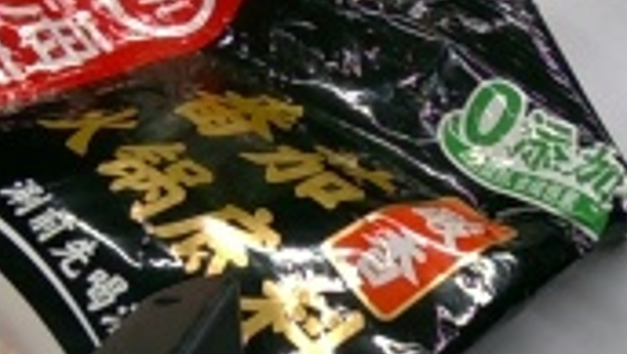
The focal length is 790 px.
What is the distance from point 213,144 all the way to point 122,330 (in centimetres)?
7.0

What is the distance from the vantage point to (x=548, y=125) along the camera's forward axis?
0.482 feet

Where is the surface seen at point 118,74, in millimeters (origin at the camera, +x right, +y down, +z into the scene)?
(-40, -21, 178)

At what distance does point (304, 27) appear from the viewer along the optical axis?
0.575 feet

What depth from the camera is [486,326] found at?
0.414 feet

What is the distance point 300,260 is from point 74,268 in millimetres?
34

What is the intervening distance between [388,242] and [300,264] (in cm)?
1.5

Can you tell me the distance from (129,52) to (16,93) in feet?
0.082

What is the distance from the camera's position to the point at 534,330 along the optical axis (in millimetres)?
152

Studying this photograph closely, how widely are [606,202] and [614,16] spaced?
104mm

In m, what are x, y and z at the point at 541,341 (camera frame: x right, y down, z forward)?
(0.045, 0.032, 0.150)

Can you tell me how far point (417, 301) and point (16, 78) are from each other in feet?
0.327

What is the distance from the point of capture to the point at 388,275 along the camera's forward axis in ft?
0.419

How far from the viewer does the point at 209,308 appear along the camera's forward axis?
0.287ft

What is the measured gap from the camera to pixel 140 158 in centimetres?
14.5

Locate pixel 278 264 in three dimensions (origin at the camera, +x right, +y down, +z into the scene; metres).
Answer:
(-0.005, 0.014, 0.128)

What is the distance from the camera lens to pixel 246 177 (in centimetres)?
14.3

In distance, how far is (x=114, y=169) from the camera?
14.2 centimetres
